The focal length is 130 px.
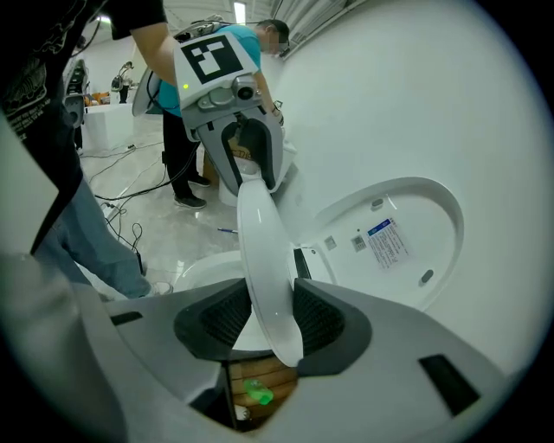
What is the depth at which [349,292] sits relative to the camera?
71mm

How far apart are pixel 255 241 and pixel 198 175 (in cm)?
155.6

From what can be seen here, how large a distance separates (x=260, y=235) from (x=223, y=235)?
105.2 centimetres

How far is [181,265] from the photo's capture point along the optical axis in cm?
76.2

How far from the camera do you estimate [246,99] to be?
124mm

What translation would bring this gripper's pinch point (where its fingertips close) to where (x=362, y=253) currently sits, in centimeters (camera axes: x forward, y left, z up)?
(28.1, -29.7, -7.3)

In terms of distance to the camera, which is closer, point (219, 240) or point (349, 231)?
point (349, 231)

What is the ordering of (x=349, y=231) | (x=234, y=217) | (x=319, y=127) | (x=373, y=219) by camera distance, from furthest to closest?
1. (x=234, y=217)
2. (x=319, y=127)
3. (x=349, y=231)
4. (x=373, y=219)

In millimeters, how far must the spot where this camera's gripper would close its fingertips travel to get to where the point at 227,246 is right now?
992

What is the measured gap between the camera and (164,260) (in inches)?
28.56

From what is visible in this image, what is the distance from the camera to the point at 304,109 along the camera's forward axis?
1232 mm

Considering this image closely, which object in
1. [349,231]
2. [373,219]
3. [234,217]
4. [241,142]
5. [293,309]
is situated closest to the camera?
[293,309]

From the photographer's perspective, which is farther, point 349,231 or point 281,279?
point 349,231

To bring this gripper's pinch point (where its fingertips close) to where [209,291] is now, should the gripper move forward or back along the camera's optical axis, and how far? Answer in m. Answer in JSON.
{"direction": "back", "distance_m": 0.033}

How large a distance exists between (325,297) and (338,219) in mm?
478

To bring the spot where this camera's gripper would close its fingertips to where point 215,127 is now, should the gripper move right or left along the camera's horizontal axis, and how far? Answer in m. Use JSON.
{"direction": "left", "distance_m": 0.062}

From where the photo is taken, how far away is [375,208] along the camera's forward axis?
0.388 m

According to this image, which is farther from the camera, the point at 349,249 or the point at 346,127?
the point at 346,127

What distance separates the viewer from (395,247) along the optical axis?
0.308 meters

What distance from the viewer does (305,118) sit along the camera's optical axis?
46.19 inches

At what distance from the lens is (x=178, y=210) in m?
1.031

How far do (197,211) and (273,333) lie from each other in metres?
1.262

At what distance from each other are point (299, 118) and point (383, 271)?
1.623 m

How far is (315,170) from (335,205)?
0.534m

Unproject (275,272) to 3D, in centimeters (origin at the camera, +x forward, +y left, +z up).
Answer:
(9.9, 0.0, -4.5)

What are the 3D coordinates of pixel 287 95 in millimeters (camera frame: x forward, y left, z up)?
(1849, -209, 2170)

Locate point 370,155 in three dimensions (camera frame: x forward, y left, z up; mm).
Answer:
(508, -448, 291)
